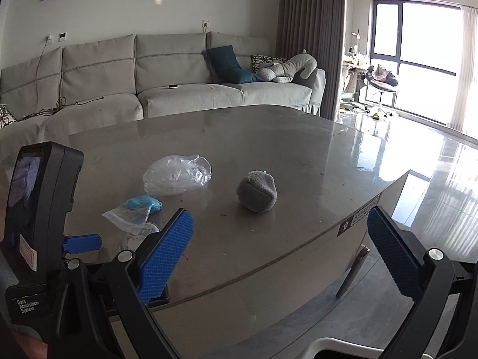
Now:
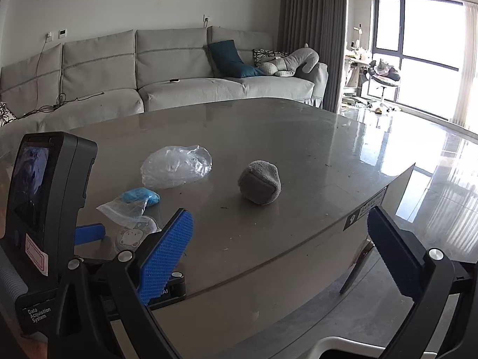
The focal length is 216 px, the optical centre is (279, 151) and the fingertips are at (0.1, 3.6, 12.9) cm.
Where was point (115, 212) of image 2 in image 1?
[120, 218]
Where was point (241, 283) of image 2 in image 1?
[238, 286]
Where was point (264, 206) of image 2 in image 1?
[261, 213]
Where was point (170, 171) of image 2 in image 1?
[171, 180]
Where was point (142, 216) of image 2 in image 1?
[146, 222]
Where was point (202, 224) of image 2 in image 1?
[202, 229]
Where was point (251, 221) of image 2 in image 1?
[249, 227]
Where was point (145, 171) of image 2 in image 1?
[147, 179]
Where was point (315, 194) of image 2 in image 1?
[310, 202]
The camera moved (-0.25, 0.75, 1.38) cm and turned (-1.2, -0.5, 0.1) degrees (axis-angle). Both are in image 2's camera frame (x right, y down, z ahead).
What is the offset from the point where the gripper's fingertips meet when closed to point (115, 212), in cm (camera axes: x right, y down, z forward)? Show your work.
Same point in image 1: (120, 218)
Lens distortion: too large to triangulate
Depth ~ 18.7 cm
Right of the camera ~ -18.8 cm
Down from the camera ~ 7.0 cm
Offset = (right, down, depth) - fingertips = (-18.8, 7.0, 18.7) - (0.1, 3.6, 12.9) = (-18.9, 3.4, 5.8) cm
Would closing now pinch that exact spot? no
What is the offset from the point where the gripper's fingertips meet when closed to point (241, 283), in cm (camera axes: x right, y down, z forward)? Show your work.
Same point in image 1: (238, 286)
Lens distortion: too large to triangulate
Depth ~ 17.7 cm
Right of the camera ~ -3.7 cm
Down from the camera ~ 12.7 cm
Offset = (right, down, depth) - fingertips = (-3.7, 12.7, 17.7) - (0.1, 3.6, 12.9) = (-3.8, 9.1, 4.8) cm
Would closing now pinch that exact spot? no
